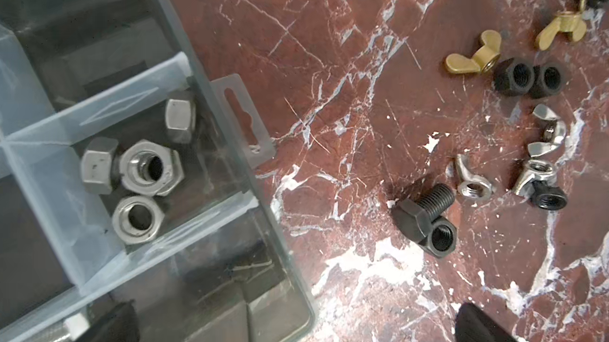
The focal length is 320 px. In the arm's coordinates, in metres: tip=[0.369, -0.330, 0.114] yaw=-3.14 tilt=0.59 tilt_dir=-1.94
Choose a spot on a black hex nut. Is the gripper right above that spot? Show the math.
Black hex nut: pixel (514, 76)
Where the gripper would land: (257, 246)
Gap right in the image ≈ 0.192 m
Gap up in the image ≈ 0.109 m
Image right, in the arm's axes = (cos(yaw), sin(yaw)) = (cos(-3.14), sin(-3.14)) = (-1.000, -0.002)
Image up, in the arm's axes = (-sin(yaw), cos(yaw)) = (0.002, -1.000)
Move = gap right * image right + gap up * image up = 0.192 * (-1.000, -0.002) + 0.109 * (0.002, -1.000) = (-0.192, -0.109) m
Goal = tip + move = (0.369, -0.330) + (-0.192, -0.109) = (0.177, -0.439) m
Length of the move = sqrt((-0.192)^2 + (-0.109)^2) = 0.221 m
Lined up (within 0.02 m)? 0.221 >= 0.02, so no
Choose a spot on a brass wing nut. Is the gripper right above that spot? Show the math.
Brass wing nut: pixel (458, 64)
Where the gripper would land: (257, 246)
Gap right in the image ≈ 0.140 m
Gap up in the image ≈ 0.113 m
Image right, in the arm's axes = (cos(yaw), sin(yaw)) = (cos(-3.14), sin(-3.14)) = (-1.000, -0.002)
Image up, in the arm's axes = (-sin(yaw), cos(yaw)) = (0.002, -1.000)
Move = gap right * image right + gap up * image up = 0.140 * (-1.000, -0.002) + 0.113 * (0.002, -1.000) = (-0.140, -0.113) m
Goal = tip + move = (0.369, -0.330) + (-0.140, -0.113) = (0.229, -0.443) m
Length of the move = sqrt((-0.140)^2 + (-0.113)^2) = 0.180 m
Lined up (within 0.02 m)? 0.180 >= 0.02, so no
